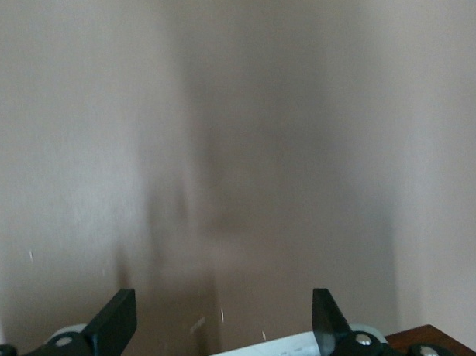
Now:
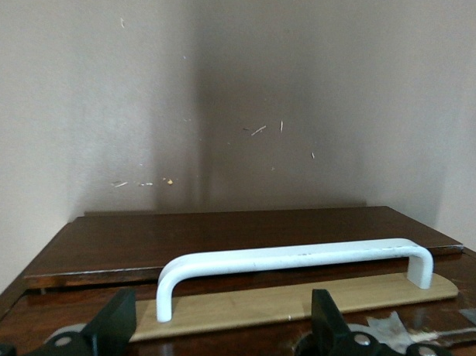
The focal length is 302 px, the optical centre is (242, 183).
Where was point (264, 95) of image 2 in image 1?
[199, 293]
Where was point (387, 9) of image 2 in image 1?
[317, 181]
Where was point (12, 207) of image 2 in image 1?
out of view
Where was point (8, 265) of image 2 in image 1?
out of view
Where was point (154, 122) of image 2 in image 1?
hidden
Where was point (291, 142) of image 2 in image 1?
[237, 333]
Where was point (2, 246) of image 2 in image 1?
out of view
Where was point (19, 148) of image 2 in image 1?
out of view
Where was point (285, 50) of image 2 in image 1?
[214, 244]
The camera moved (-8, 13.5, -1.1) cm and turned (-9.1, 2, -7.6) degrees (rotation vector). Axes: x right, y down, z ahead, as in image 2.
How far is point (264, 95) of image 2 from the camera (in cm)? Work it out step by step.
In image 1: (199, 293)
Lens distortion: small
With the camera's turn undone = (199, 293) rotated by (9.1, -2, 7.6) degrees = (180, 235)
Parallax in y = 235 − 95 = 140 px
Pixels from centre = 235 − 183 = 52 px
Depth = (focal length × move down − pixels from centre × move ahead) / parallax = (302 × 13.5 − 52 × (-1.1)) / 140 = (4077 − (-57.2)) / 140 = 4134.2 / 140 = 29.5 cm
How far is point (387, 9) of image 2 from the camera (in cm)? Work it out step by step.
In image 1: (317, 181)
Lens distortion: small
With the camera's turn undone = (317, 181) rotated by (9.1, -2, 7.6) degrees = (309, 142)
Parallax in y = 142 − 9 = 133 px
Pixels from centre = 142 − 183 = -41 px
Depth = (focal length × move down − pixels from centre × move ahead) / parallax = (302 × 13.5 − (-41) × (-1.1)) / 133 = (4077 − 45.1) / 133 = 4031.9 / 133 = 30.3 cm
